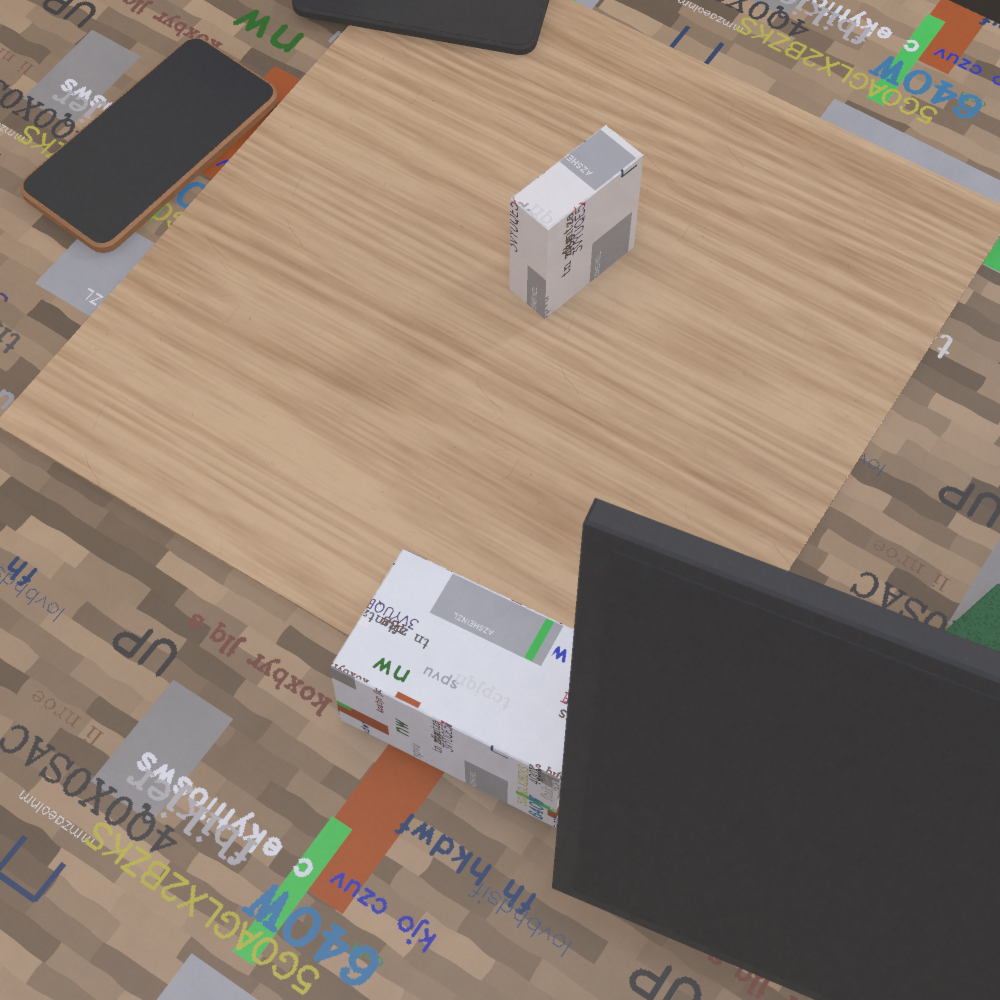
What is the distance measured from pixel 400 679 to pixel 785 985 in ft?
0.757

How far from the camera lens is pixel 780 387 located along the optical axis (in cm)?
101.2

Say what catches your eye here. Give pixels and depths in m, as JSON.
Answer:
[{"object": "phone", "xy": [148, 144], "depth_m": 1.082}]

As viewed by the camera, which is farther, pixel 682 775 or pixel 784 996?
pixel 784 996

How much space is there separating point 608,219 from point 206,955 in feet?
1.411

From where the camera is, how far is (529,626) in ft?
2.864

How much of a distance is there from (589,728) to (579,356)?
460 millimetres

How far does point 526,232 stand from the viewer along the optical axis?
98.1 centimetres

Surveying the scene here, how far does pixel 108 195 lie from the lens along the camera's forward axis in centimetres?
106.5

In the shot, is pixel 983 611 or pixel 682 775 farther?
pixel 983 611

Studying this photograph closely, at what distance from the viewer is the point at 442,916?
2.879ft

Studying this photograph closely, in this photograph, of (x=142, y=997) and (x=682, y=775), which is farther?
(x=142, y=997)

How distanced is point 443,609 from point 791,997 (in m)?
0.238

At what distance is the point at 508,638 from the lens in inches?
34.25

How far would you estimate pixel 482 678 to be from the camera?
86.0 cm

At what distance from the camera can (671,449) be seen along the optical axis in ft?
3.261

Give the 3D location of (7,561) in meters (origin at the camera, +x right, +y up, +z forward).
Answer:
(-0.252, -0.031, 0.965)

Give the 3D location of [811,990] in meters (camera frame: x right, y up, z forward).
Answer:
(0.118, -0.186, 0.715)
